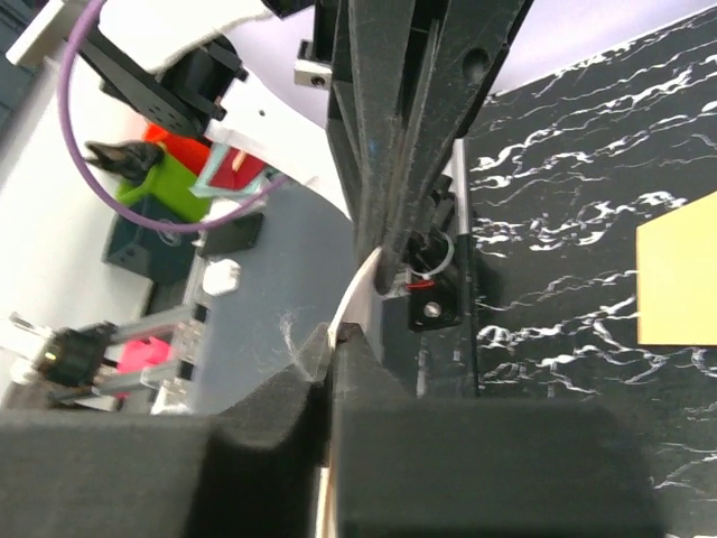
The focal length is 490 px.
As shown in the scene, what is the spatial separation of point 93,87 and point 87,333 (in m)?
1.912

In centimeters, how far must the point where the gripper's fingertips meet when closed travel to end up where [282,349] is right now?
59.7

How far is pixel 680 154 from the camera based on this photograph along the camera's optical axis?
51.8cm

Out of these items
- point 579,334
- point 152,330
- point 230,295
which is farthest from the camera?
point 152,330

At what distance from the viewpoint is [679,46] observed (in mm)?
579

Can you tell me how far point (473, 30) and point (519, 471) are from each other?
0.136 meters

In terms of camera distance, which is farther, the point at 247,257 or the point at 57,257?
the point at 57,257

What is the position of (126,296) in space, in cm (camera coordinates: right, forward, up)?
(-117.9, 246.1, -14.0)

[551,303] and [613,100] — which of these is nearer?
[551,303]

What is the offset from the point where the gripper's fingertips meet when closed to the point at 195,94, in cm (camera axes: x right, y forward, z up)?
(-13.7, 28.1, 17.3)

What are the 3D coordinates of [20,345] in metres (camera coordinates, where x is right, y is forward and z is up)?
(-0.634, 0.906, -0.144)

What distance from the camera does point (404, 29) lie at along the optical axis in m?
0.140

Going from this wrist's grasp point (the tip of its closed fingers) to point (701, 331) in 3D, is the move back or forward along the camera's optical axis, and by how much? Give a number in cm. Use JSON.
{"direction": "forward", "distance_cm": 28.1}

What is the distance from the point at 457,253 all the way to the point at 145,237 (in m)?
2.029

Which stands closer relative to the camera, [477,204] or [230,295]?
[477,204]

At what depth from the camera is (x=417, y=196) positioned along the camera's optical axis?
157 mm

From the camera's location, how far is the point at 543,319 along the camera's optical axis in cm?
52.0

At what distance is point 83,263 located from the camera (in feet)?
7.585

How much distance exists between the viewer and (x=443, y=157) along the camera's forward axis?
0.508ft

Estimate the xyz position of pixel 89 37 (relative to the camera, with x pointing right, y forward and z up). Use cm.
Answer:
(-20.4, 36.8, 17.5)

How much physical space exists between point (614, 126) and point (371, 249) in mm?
541

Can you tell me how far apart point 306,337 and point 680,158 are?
548 mm

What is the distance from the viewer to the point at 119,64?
386 mm

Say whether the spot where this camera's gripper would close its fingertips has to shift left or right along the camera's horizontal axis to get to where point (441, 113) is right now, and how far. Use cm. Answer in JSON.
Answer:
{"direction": "right", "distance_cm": 3.2}

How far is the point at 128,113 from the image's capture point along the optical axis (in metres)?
2.542

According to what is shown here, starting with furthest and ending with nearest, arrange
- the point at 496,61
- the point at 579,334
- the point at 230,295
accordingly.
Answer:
the point at 230,295 > the point at 579,334 > the point at 496,61

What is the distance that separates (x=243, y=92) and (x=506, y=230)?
13.58 inches
